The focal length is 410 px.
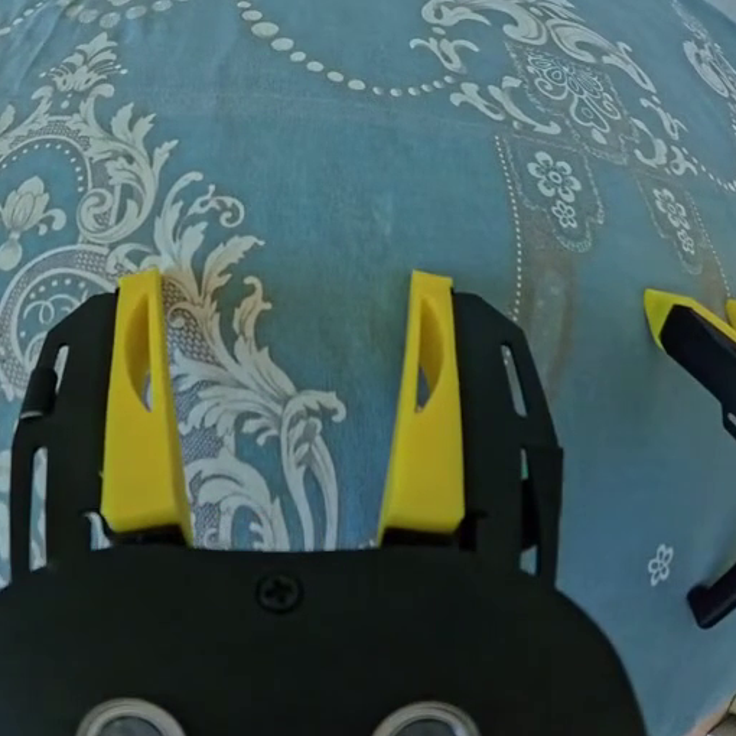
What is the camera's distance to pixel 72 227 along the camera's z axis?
0.206 meters

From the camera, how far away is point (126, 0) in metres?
0.241

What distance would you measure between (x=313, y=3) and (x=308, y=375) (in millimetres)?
349

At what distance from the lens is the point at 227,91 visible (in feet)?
0.801

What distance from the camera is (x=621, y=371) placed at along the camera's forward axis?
0.871ft

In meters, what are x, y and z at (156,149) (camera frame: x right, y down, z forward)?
(-0.145, -0.151, 0.226)

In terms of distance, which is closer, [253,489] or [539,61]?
[253,489]

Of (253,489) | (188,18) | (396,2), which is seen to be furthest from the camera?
(396,2)

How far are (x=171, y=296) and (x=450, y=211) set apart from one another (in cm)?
19.0

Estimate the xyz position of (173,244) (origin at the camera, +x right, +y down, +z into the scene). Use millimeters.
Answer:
(-118, -74, 219)

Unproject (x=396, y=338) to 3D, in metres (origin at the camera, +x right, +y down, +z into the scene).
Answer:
(0.017, -0.017, 0.236)

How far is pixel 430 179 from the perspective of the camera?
0.262m

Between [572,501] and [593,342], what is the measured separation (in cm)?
10.5

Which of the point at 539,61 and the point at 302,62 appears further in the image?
the point at 539,61

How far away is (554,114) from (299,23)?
0.248m

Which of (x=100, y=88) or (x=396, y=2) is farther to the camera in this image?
(x=396, y=2)

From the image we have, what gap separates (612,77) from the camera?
342 mm

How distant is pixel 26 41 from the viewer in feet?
0.694

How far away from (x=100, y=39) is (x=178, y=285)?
0.281 metres

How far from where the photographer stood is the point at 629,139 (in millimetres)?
323

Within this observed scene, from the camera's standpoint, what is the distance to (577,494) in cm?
24.3

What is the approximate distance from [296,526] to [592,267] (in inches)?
10.36

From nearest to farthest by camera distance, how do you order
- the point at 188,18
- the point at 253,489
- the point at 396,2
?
the point at 253,489, the point at 188,18, the point at 396,2
